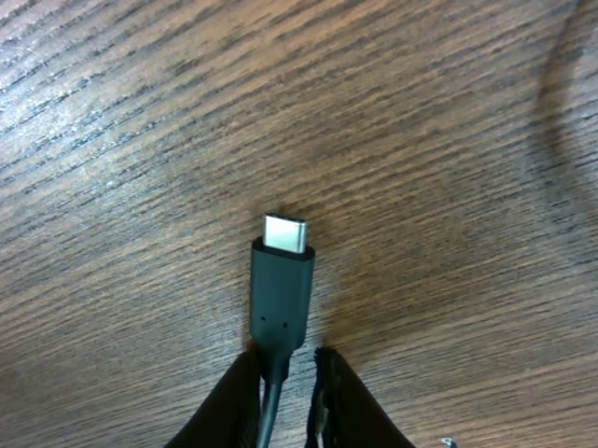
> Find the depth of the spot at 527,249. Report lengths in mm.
79 mm from the camera.
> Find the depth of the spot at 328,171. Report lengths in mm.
The camera is 75 mm from the spot at 328,171.
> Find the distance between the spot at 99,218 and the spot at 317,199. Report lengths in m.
Straight line: 0.045 m.
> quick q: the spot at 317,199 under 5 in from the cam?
yep
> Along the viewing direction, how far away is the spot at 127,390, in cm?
It's 10.4 cm away.
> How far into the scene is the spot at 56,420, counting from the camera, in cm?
Close to 11.1 cm.
